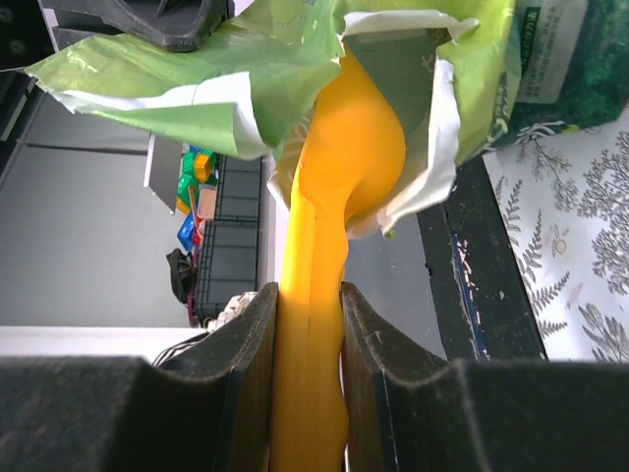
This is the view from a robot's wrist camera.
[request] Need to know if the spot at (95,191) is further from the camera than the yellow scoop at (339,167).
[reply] yep
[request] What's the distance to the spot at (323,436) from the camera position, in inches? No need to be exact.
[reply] approximately 4in
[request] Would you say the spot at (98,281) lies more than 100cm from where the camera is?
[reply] yep
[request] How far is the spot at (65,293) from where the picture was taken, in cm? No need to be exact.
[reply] approximately 242cm
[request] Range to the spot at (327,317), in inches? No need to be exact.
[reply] approximately 5in
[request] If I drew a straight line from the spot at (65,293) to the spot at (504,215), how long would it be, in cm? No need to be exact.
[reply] approximately 277cm
